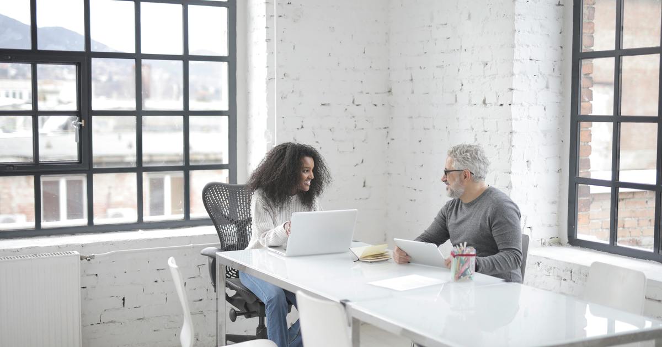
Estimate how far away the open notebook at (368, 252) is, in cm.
331.8
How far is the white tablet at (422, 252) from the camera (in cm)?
312.7
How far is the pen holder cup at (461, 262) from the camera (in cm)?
284.0
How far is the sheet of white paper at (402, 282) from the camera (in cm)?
283.0
